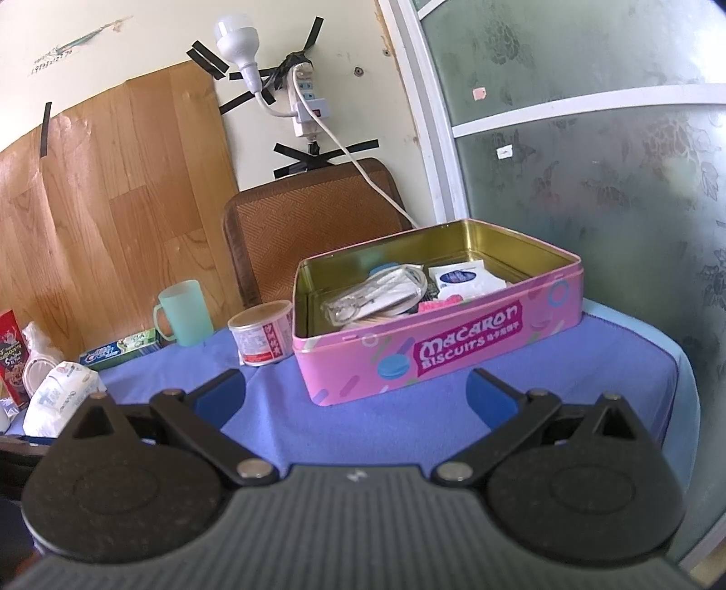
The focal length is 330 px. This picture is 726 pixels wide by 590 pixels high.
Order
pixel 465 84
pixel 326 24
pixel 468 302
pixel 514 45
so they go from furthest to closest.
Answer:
pixel 326 24 → pixel 465 84 → pixel 514 45 → pixel 468 302

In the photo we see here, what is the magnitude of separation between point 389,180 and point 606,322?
0.53 metres

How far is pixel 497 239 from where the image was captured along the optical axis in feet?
1.57

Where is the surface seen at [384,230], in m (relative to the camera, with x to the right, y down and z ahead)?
(0.062, -0.126, 0.691)

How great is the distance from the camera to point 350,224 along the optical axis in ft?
2.18

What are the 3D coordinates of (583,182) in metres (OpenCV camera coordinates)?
(0.326, -0.155, 0.384)

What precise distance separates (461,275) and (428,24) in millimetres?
541

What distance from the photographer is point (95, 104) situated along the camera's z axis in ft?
1.50

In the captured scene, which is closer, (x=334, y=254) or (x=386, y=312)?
(x=386, y=312)

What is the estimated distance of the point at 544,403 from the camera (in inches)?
3.05

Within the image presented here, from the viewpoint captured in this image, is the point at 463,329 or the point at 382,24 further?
the point at 382,24

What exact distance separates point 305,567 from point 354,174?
0.68 m

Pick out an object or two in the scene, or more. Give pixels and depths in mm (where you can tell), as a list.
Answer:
- white sachet [468, 277]: 387 mm
- clear pouch [377, 291]

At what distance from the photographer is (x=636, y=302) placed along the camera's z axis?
35.2 cm

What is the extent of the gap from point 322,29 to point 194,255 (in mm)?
569

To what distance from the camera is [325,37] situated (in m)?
0.59

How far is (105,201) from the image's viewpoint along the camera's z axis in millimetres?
520

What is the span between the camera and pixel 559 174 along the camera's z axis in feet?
1.38
